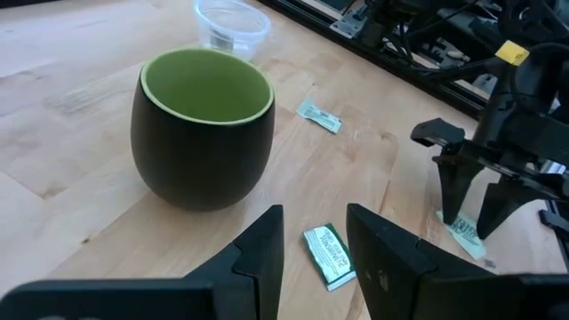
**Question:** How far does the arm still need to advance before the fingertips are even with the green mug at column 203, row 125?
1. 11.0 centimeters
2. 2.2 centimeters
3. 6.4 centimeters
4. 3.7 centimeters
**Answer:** 3. 6.4 centimeters

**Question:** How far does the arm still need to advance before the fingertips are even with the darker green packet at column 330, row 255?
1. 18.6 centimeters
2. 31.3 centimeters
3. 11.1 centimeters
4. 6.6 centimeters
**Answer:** 3. 11.1 centimeters

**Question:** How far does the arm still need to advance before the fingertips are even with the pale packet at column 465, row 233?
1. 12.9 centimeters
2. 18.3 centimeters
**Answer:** 2. 18.3 centimeters

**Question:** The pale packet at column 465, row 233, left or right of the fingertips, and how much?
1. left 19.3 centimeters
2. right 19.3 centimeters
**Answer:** 2. right 19.3 centimeters

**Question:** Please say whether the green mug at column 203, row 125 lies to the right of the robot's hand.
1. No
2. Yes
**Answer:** 1. No

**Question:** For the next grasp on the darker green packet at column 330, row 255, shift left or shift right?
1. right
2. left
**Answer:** 1. right

